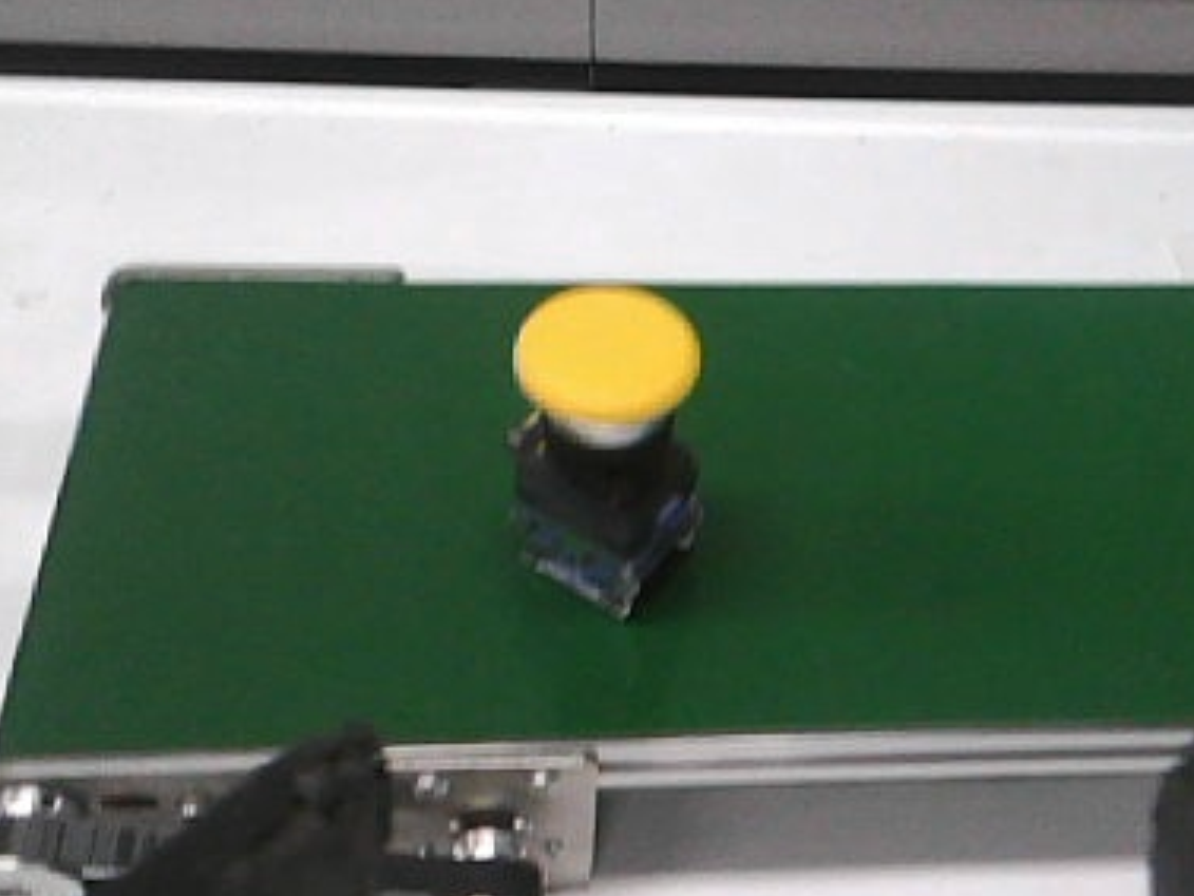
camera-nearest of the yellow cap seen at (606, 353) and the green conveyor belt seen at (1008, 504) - the yellow cap
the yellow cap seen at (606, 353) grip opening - 4 centimetres
